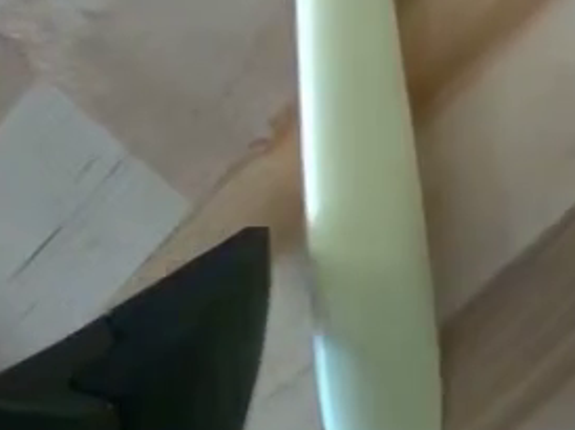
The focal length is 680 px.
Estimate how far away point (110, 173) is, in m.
0.111
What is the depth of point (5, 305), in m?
0.120
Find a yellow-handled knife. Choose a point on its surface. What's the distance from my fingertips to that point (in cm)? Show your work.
Where the fingertips would meet: at (436, 259), depth ≈ 11.0 cm
Yellow-handled knife: at (357, 135), depth ≈ 9.6 cm
Forward = object depth - fingertip depth = 9.6 - 11.0 = -1.4 cm
Right of the fingertips ≈ -1.2 cm
Down from the fingertips ≈ -2.0 cm
Total distance = √(forward² + right² + down²) = √((-1.4)² + (-1.2)² + (-2.0)²) = 2.7 cm
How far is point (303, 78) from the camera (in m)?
0.095
